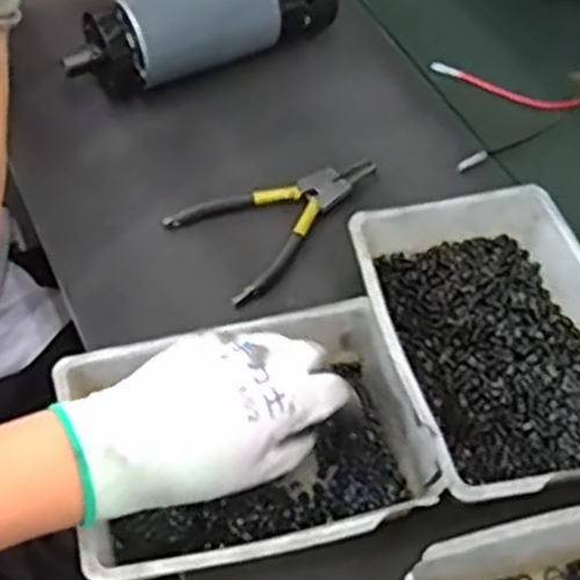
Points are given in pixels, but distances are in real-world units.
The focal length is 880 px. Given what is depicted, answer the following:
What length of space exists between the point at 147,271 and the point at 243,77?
0.215m

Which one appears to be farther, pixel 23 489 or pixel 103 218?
pixel 103 218

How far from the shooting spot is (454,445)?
54.5cm

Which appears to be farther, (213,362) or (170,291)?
(170,291)

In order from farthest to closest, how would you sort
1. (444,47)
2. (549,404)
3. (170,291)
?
(444,47), (170,291), (549,404)

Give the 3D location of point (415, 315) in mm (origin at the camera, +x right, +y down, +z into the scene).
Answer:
(84, 18, 605)

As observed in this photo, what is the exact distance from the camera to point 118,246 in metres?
0.653

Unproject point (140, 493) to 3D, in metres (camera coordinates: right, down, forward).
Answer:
(-0.074, 0.100, 0.422)

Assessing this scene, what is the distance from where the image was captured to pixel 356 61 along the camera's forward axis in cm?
76.4

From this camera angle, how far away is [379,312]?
0.557m

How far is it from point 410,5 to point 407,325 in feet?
1.159

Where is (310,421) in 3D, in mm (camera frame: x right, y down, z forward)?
(10, 69, 458)

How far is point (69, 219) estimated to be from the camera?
66.5cm

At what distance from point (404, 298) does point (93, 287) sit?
0.220m

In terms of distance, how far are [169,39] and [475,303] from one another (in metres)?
0.328

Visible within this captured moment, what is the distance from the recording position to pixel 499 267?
24.61 inches

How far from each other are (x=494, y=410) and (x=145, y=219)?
0.964 feet

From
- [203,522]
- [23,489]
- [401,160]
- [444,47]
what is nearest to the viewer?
[23,489]

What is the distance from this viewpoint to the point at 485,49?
80.4 cm

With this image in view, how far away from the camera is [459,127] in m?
0.734

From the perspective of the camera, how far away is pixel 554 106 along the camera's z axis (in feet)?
2.515

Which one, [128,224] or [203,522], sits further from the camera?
[128,224]

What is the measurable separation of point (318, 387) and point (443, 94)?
371 mm
